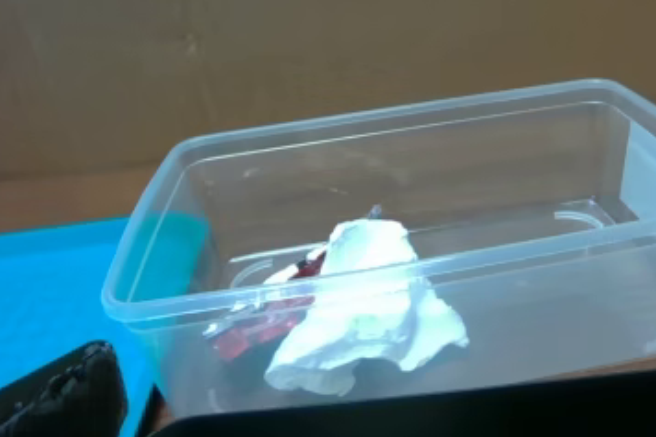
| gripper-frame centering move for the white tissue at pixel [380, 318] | Left 1.3cm, then down 11.7cm. |
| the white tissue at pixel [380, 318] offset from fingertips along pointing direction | 15.5cm. |
